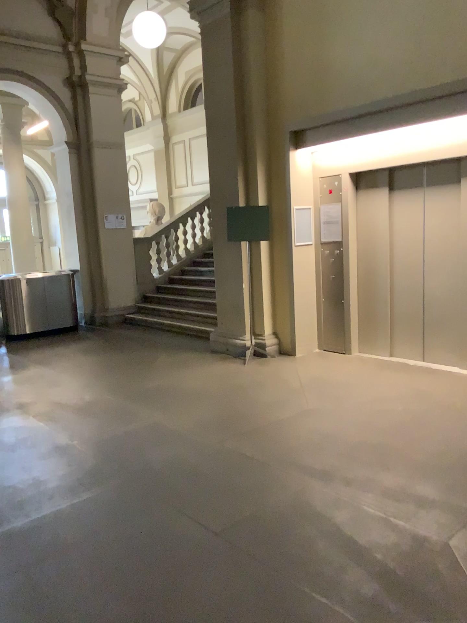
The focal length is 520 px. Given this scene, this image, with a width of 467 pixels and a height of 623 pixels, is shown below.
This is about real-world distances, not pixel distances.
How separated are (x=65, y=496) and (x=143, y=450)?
2.35ft

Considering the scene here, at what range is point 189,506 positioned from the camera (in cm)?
289

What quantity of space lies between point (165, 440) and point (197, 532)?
1263 mm

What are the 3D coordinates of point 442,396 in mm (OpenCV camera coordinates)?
(1816, 794, 4457)

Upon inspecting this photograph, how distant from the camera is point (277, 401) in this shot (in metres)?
4.58

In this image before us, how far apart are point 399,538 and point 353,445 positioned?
3.62ft

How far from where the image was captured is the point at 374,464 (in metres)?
3.27

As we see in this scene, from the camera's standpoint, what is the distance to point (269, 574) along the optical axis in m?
2.29

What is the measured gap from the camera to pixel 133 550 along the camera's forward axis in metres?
2.51

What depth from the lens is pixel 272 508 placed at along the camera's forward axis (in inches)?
111

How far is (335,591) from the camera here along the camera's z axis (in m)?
2.16

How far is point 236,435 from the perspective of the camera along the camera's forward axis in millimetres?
3873

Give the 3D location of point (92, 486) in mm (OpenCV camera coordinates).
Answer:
(-860, 1118, 3170)

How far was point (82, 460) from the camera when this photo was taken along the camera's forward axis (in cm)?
356

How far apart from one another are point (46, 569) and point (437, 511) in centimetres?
197

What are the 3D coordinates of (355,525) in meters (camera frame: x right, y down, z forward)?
(0.62, 1.12, 2.62)
